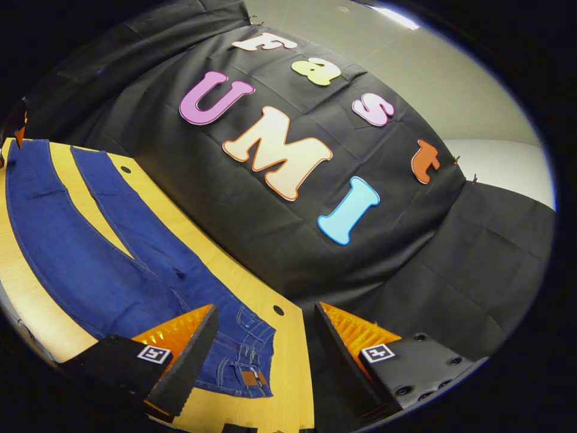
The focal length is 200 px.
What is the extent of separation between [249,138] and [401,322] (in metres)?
1.095

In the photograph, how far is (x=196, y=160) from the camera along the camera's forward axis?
70.1cm

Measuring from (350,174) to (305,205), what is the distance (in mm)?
244

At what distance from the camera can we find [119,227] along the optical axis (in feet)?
1.111

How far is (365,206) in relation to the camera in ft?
2.530

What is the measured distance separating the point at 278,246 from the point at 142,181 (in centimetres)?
67.1

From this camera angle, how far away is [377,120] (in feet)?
2.493

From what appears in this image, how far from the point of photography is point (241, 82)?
669 mm

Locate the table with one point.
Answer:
[298, 385]

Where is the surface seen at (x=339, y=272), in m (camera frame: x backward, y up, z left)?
(-0.793, -0.277, -0.230)

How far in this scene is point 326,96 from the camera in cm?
72.4

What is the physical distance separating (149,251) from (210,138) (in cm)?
56.8

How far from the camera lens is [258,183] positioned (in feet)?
2.397

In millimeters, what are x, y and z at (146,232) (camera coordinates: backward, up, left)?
(-421, -48, 384)

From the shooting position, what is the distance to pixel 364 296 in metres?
0.820
